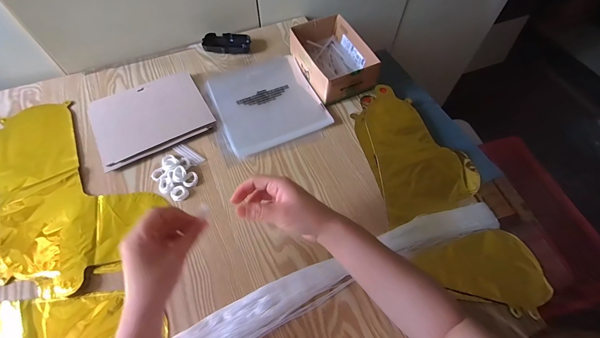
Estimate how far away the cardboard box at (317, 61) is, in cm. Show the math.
Endpoints: (309, 21), (359, 93)
Actual size ~ 19.2 cm
Size in pixels = sqrt((359 - 309)**2 + (93 - 21)**2) = 88 px
Focal length ~ 290 px
Depth = focal length * actual size / size in pixels = 290 * 19.2 / 88 = 63.3 cm
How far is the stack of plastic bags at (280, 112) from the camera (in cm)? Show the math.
Endpoints: (225, 135), (321, 100)
Actual size ~ 21.4 cm
Size in pixels = sqrt((321 - 225)**2 + (135 - 100)**2) = 102 px
Depth = focal length * actual size / size in pixels = 290 * 21.4 / 102 = 60.8 cm
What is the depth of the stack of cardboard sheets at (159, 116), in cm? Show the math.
Endpoints: (95, 139), (201, 94)
Actual size ~ 23.0 cm
Size in pixels = sqrt((201 - 95)**2 + (139 - 94)**2) = 115 px
Depth = focal length * actual size / size in pixels = 290 * 23.0 / 115 = 58.0 cm
